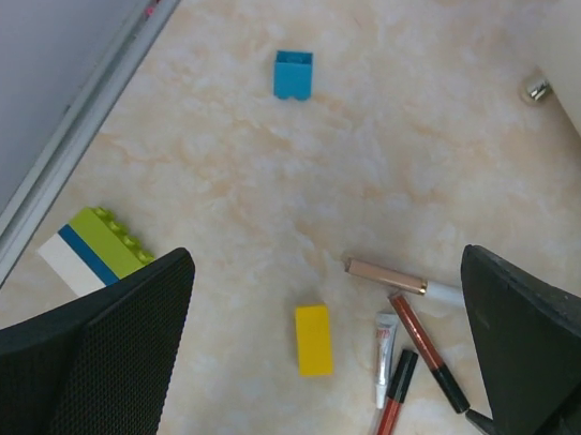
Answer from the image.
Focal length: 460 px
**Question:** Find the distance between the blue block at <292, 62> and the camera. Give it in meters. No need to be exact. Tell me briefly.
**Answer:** The blue block at <292, 62> lies at roughly 0.38 m from the camera.

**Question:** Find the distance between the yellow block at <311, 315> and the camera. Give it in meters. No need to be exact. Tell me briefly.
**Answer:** The yellow block at <311, 315> lies at roughly 0.35 m from the camera.

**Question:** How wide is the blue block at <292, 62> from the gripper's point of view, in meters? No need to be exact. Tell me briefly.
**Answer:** Edge to edge, the blue block at <292, 62> spans 0.03 m.

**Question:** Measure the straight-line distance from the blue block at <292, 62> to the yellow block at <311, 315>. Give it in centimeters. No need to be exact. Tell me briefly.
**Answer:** The distance from the blue block at <292, 62> to the yellow block at <311, 315> is 20 cm.

